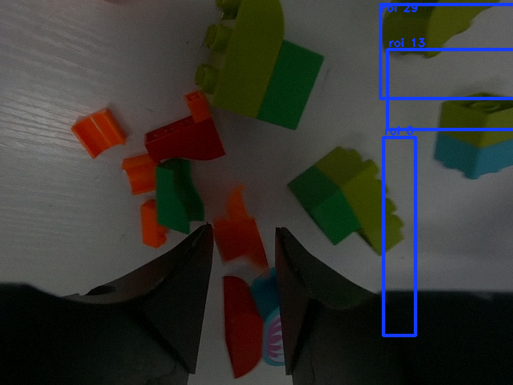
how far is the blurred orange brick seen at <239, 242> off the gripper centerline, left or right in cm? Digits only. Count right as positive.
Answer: -0.2
